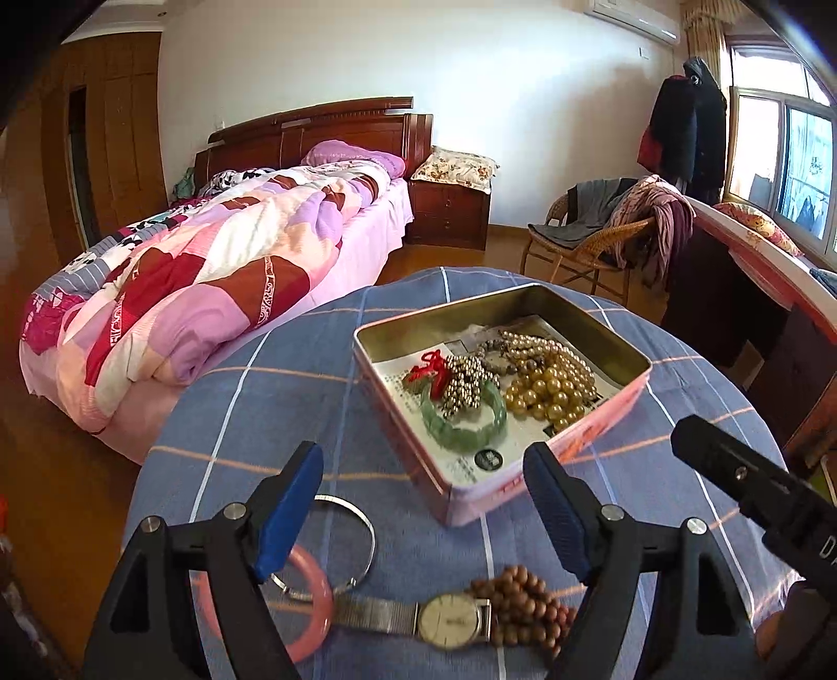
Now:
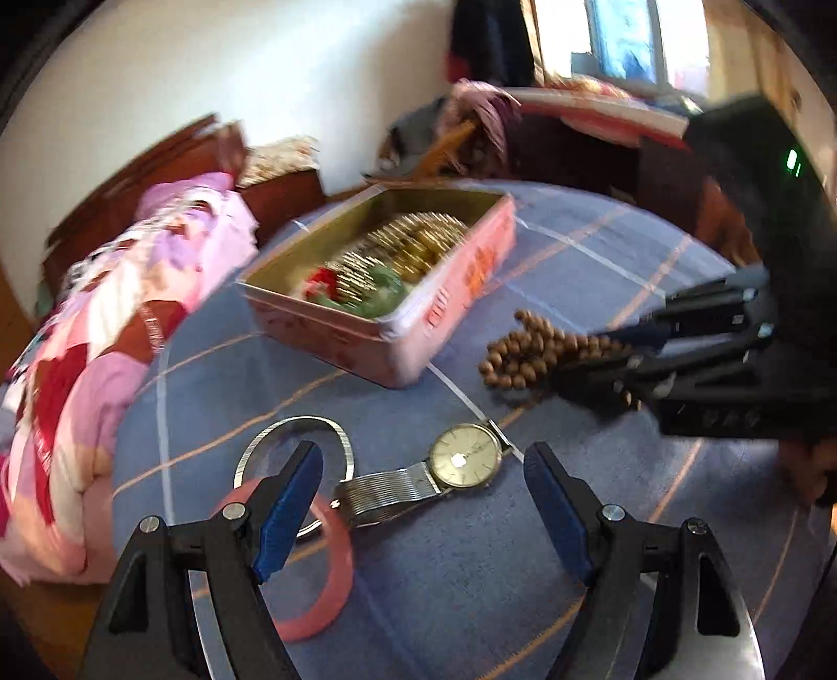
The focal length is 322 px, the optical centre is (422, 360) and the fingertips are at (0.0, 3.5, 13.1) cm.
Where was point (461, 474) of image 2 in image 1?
[435, 632]
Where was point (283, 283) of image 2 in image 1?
[399, 344]
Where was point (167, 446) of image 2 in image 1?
[221, 443]
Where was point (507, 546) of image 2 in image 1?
out of view
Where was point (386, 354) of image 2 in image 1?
[448, 506]
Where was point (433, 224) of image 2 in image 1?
[564, 357]
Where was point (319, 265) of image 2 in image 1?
[440, 346]
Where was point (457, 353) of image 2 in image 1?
[511, 518]
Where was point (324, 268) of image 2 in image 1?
[442, 356]
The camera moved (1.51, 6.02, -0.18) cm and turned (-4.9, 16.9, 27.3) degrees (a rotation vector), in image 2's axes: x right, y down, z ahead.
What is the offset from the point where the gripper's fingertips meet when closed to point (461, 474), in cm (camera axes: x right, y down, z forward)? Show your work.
Match in image 1: (435, 632)
Lens distortion: too large to triangulate
Depth by eye ~ 12.7 cm
Right of the camera ~ 1.6 cm
Down from the camera ~ 4.7 cm
Offset = (right, down, depth) - fingertips = (1.6, 4.7, 12.7) - (0.0, 3.5, 13.1) = (1.6, 1.2, -0.4) cm
Would the fingertips close on that exact spot? maybe
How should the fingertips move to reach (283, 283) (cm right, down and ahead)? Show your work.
Match in image 1: (399, 344)
Lens distortion: too large to triangulate
Depth by eye ~ 25.1 cm
Right of the camera ~ -11.8 cm
Down from the camera ~ -6.6 cm
Offset = (right, down, depth) - fingertips = (-11.8, -6.6, 25.1) - (0.0, 3.5, 13.1) = (-11.8, -10.1, 12.0) cm
Would the fingertips close on that exact spot? no
